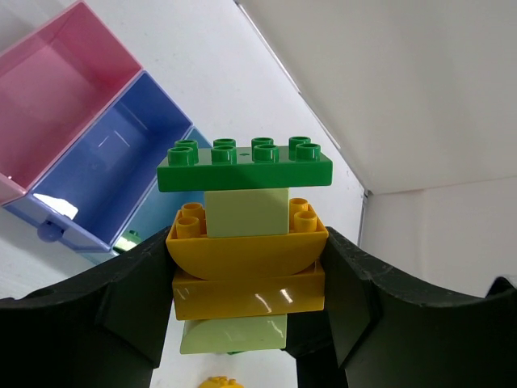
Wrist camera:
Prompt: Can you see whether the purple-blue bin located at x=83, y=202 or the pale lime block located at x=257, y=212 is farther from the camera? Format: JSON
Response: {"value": "purple-blue bin"}

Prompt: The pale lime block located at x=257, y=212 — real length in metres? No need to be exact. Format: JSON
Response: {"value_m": 0.03}

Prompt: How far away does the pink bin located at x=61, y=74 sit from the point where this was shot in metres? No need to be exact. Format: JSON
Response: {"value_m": 0.32}

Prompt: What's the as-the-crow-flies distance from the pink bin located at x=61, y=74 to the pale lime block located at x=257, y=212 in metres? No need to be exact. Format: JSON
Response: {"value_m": 0.31}

